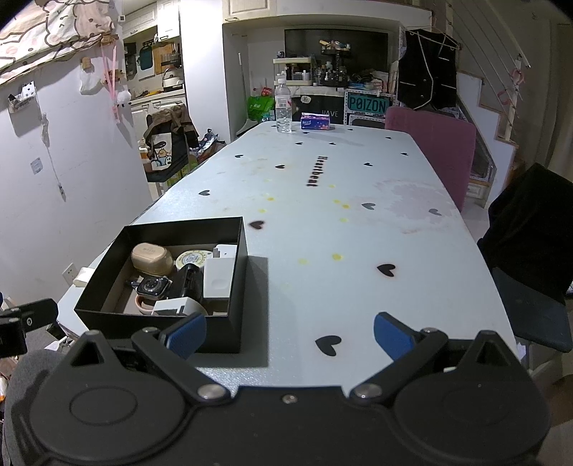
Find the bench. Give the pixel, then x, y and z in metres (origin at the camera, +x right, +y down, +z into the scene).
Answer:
(358, 229), at (0.115, -0.033, 0.456)

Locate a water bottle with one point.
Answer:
[284, 106]

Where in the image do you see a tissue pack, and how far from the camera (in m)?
[315, 122], 0.999 m

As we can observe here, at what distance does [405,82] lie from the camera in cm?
155.2

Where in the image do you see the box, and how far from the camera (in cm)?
(229, 330), 24.5 cm

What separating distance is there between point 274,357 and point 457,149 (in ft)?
6.434

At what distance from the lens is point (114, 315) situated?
0.224 m

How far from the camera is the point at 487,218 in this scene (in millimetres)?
1806

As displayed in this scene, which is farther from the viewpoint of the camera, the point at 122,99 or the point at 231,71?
the point at 231,71

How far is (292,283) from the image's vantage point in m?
0.359

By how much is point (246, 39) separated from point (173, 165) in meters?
1.552

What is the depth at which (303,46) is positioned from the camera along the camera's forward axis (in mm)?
1879

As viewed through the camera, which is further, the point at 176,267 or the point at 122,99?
the point at 122,99

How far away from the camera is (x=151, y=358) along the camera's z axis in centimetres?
6.5

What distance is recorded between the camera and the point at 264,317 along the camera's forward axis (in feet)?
1.032

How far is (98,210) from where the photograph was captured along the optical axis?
1063mm

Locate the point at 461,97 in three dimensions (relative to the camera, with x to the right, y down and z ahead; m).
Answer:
(1.289, -1.156, 1.491)

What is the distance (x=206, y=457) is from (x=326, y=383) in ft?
0.776

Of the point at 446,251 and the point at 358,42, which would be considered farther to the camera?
the point at 358,42

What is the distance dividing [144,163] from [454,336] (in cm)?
171.2

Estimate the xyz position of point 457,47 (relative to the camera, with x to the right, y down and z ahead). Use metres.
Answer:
(1.198, -1.463, 1.234)
